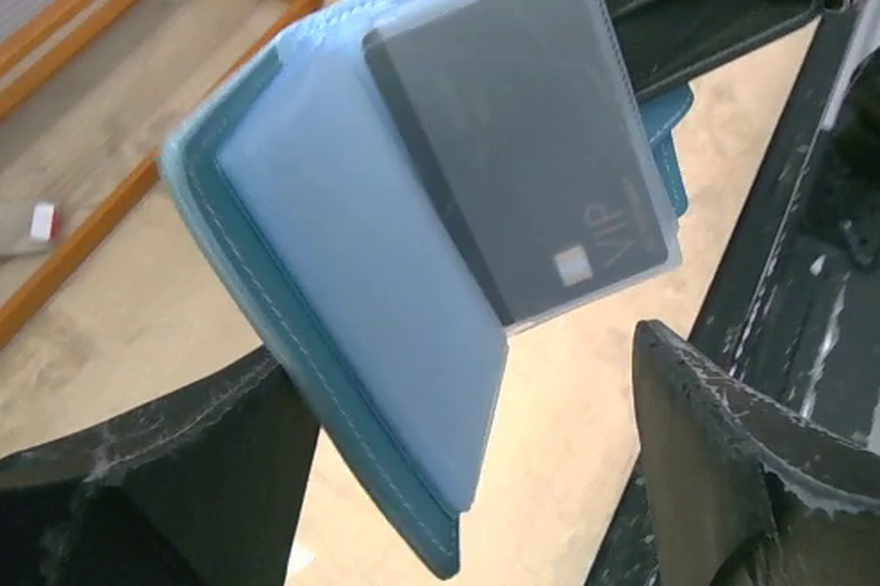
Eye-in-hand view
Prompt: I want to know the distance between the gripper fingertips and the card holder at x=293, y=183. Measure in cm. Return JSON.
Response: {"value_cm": 5}

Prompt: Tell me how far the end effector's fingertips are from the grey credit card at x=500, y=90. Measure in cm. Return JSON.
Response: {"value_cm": 6}

